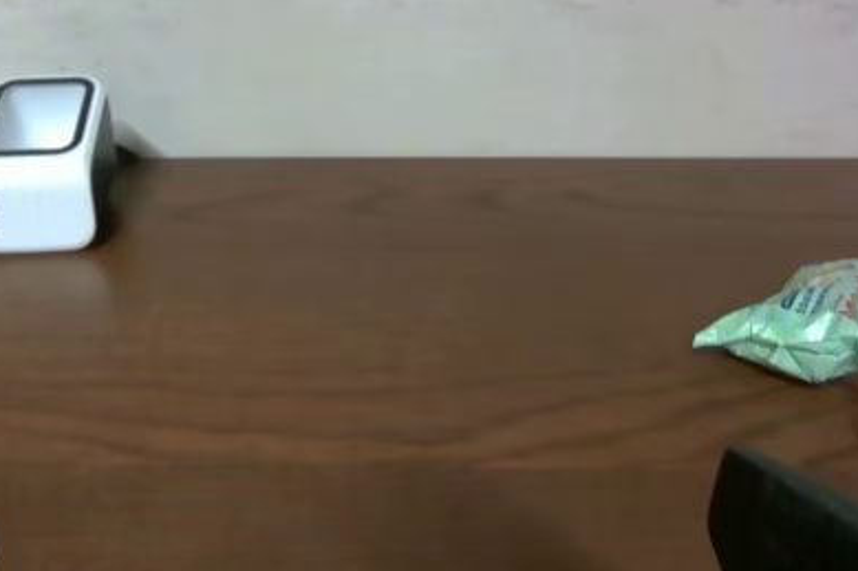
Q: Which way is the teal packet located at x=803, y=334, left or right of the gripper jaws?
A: Right.
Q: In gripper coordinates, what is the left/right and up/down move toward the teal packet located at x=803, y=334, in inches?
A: Right: 9.0 in, down: 4.0 in.
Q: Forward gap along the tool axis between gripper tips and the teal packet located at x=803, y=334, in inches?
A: Approximately 9.1 in.
